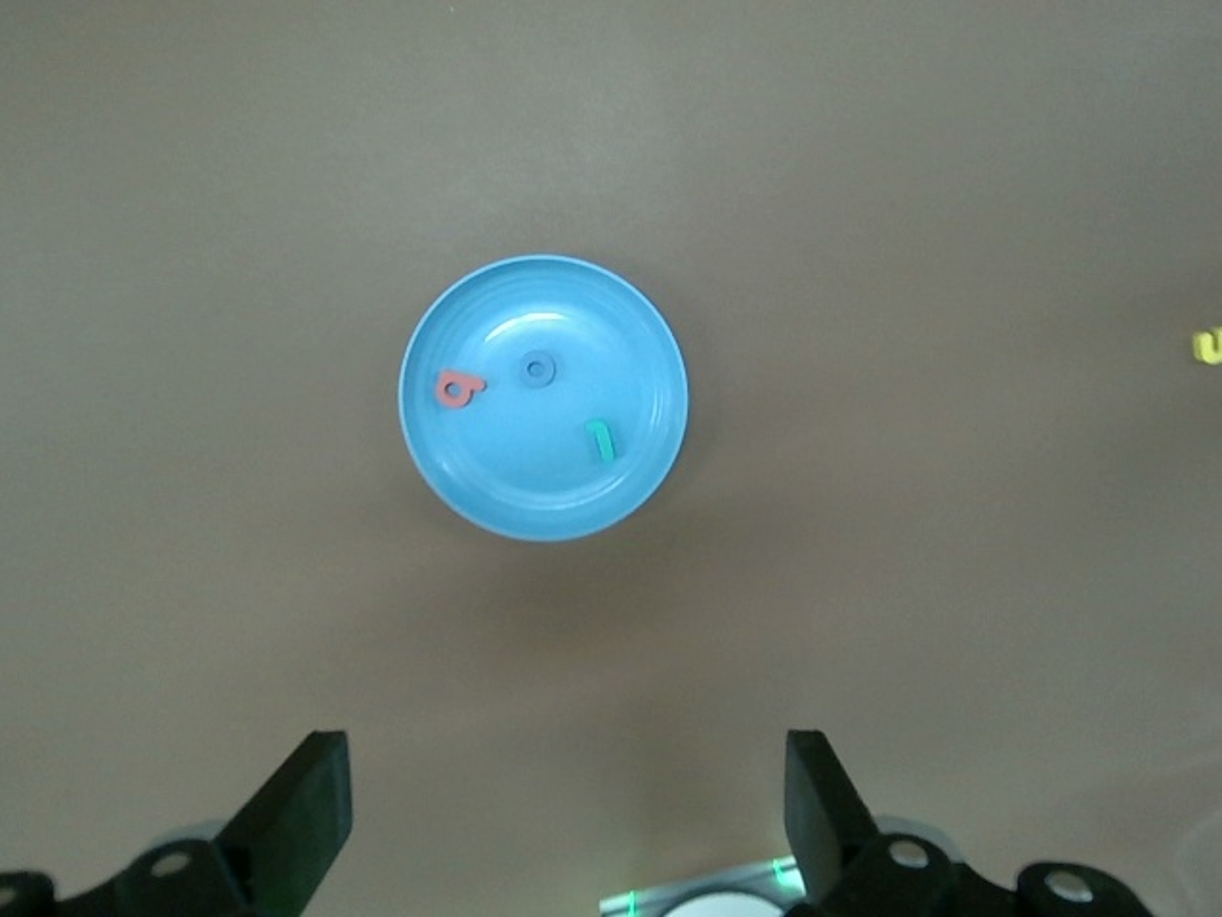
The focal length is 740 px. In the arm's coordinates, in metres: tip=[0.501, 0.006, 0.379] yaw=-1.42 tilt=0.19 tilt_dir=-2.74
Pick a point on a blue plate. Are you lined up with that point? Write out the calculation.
Blue plate: pixel (541, 381)
Where the gripper would land: (575, 409)
Error right in the picture ≈ -0.023 m
Error up in the picture ≈ 0.022 m
Picture right, in the arm's axes = (cos(yaw), sin(yaw)) = (cos(-1.42), sin(-1.42)) = (0.150, -0.989)
Picture up, in the arm's axes = (-sin(yaw), cos(yaw)) = (0.989, 0.150)
Move = error right × picture right + error up × picture up = -0.023 × (0.150, -0.989) + 0.022 × (0.989, 0.150) = (0.018, 0.026) m
Target = tip + move = (0.501, 0.006) + (0.018, 0.026) = (0.519, 0.032) m
Distance to move = √(0.018² + 0.026²) = 0.032 m
Lined up (within 0.02 m)? 0.032 ≥ 0.02, so no
